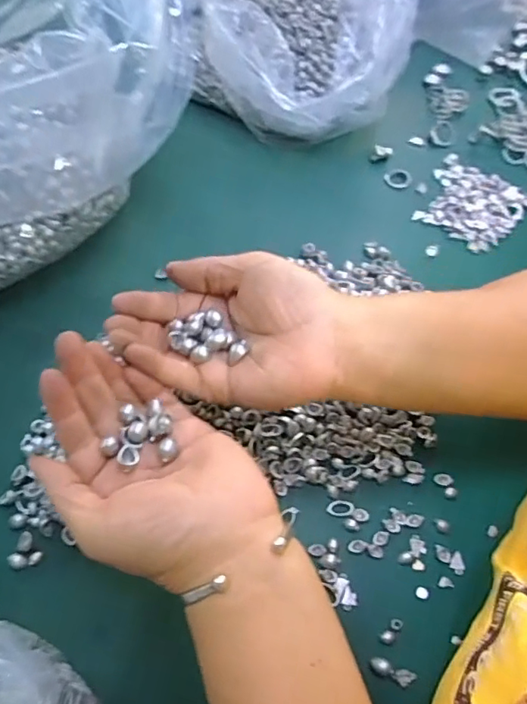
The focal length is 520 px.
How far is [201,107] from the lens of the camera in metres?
0.559

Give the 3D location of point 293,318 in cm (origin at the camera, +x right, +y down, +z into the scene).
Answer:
(1.1, -1.2, 27.4)

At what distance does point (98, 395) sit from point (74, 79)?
7.84 inches

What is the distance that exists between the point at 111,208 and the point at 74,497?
308mm

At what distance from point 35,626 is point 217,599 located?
152 millimetres

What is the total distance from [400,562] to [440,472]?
0.228ft

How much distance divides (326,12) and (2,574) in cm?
54.0

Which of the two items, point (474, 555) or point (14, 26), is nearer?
point (474, 555)

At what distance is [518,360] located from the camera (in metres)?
0.292

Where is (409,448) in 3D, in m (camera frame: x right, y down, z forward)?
(0.095, 0.074, 0.371)

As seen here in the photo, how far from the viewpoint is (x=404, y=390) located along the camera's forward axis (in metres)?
0.287

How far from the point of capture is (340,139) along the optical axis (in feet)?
1.750

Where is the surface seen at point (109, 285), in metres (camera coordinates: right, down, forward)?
(-0.133, -0.048, 0.427)

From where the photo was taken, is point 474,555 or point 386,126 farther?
point 386,126

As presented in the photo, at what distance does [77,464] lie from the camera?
0.775ft

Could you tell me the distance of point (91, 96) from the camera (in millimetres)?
343

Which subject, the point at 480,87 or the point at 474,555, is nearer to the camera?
the point at 474,555

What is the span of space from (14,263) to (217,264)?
0.583 feet

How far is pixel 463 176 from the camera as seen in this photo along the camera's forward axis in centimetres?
52.4

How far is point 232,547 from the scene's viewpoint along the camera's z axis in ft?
0.671

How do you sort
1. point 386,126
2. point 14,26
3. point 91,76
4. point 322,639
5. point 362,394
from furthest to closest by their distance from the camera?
point 386,126
point 14,26
point 91,76
point 362,394
point 322,639

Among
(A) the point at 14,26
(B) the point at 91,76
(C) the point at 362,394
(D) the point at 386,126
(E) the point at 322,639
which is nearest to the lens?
(E) the point at 322,639

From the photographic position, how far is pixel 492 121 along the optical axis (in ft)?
1.847
